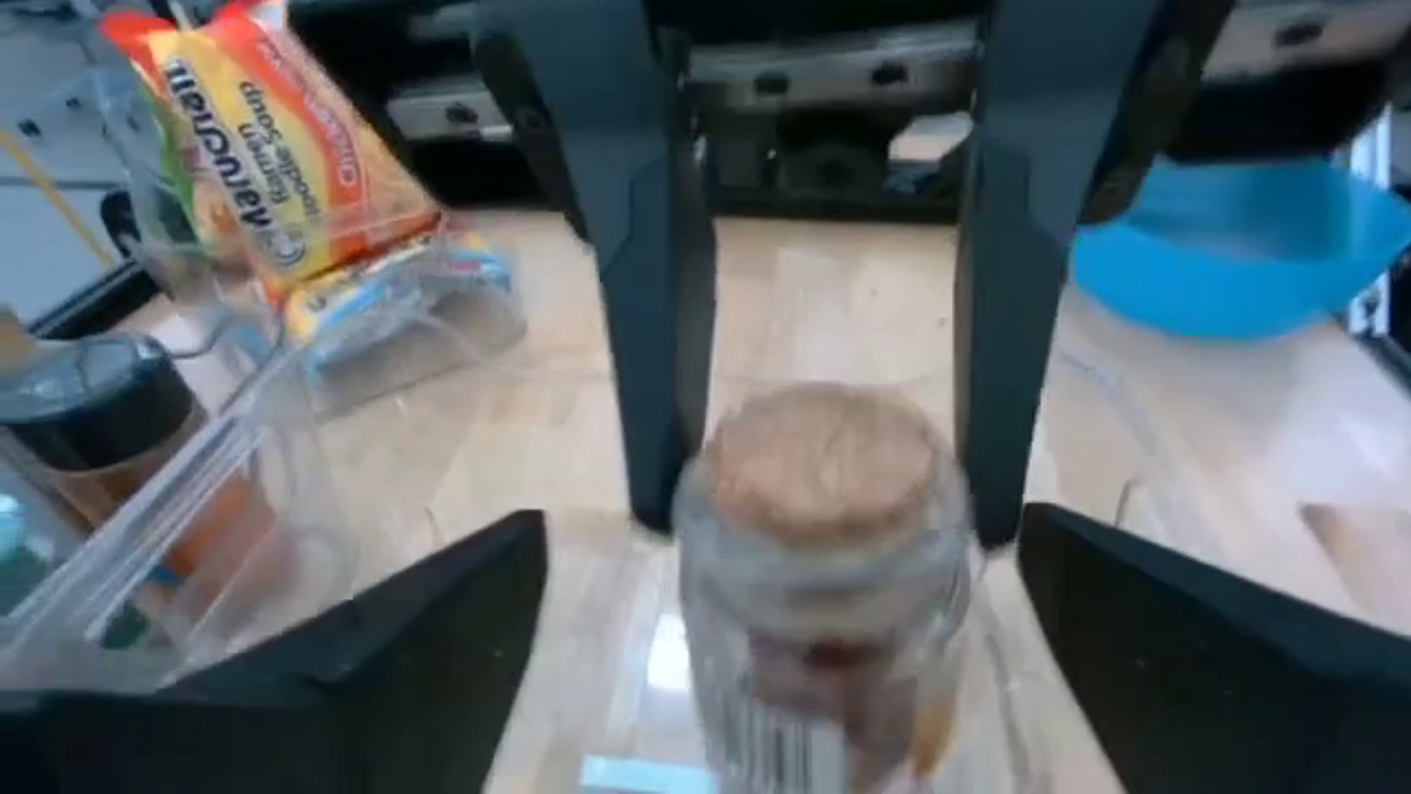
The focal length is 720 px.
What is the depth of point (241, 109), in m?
0.325
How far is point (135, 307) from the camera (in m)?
0.436
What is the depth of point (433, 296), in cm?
38.9
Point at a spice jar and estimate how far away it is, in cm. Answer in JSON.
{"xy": [821, 497], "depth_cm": 8.0}
